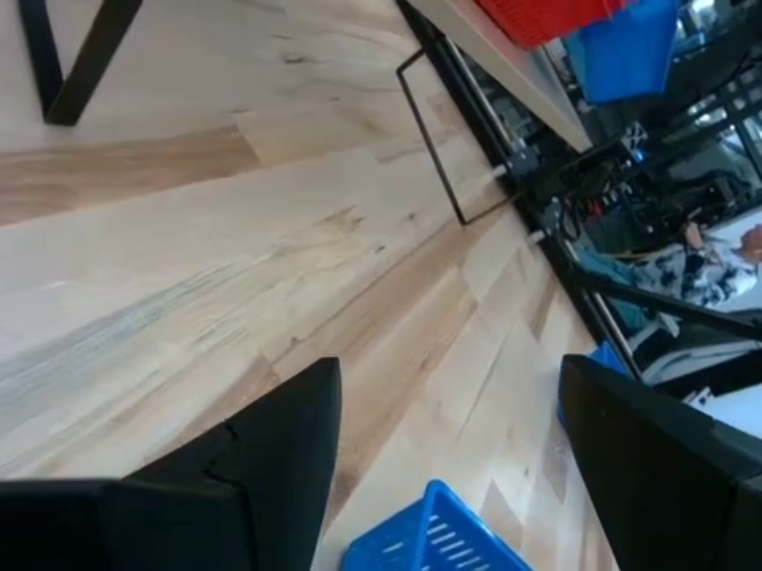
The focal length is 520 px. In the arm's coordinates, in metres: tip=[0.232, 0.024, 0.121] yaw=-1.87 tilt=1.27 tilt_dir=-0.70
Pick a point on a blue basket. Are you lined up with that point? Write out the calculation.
Blue basket: at (618, 48)
Where the gripper would land, going straight down: (114, 515)
Offset right in the image ≈ 0.156 m
Offset up in the image ≈ 0.347 m
Image right, in the arm's axes = (cos(yaw), sin(yaw)) = (cos(-1.87), sin(-1.87)) = (-0.295, -0.956)
Image up, in the arm's axes = (-sin(yaw), cos(yaw)) = (0.956, -0.295)
Move = offset right × image right + offset up × image up = 0.156 × (-0.295, -0.956) + 0.347 × (0.956, -0.295) = (0.286, -0.252) m
New position = tip + move = (0.232, 0.024) + (0.286, -0.252) = (0.518, -0.228) m
Length of the move = √(0.286² + (-0.252)²) = 0.381 m
Lined up (within 0.02 m)? 0.381 ≥ 0.02, so no
